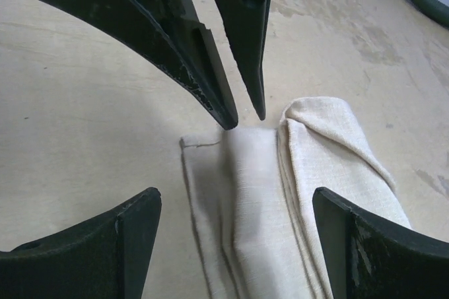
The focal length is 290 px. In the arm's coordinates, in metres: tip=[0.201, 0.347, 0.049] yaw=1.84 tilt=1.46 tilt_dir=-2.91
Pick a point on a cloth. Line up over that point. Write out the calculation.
Cloth: at (256, 168)
Where the gripper would land: (216, 220)
Error right in the image ≈ 0.025 m
Error up in the image ≈ 0.037 m
Image right, in the arm's axes = (cos(yaw), sin(yaw)) = (cos(1.84), sin(1.84)) = (-0.266, 0.964)
Image up, in the arm's axes = (-sin(yaw), cos(yaw)) = (-0.964, -0.266)
Move = error right × image right + error up × image up = 0.025 × (-0.266, 0.964) + 0.037 × (-0.964, -0.266) = (-0.042, 0.014) m
Goal = tip + move = (0.201, 0.347) + (-0.042, 0.014) = (0.159, 0.361) m
Distance to move = √((-0.042)² + 0.014²) = 0.044 m
Lined up before the move (within 0.02 m)? 0.044 ≥ 0.02, so no
